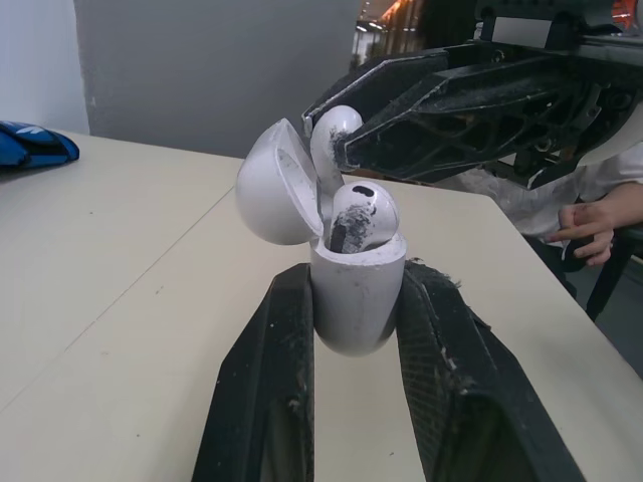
I'm trying to tell which is farther from the camera, the point at [431, 110] or the point at [266, 325]. point at [431, 110]
I'm trying to tell which is farther from the camera, the point at [355, 85] or the earbud case at [354, 295]. point at [355, 85]
I'm trying to tell which is farther from the camera, the point at [584, 23] or the point at [575, 195]. point at [575, 195]
I'm trying to tell which is farther from the camera, the point at [15, 188] or the point at [599, 106]. point at [15, 188]
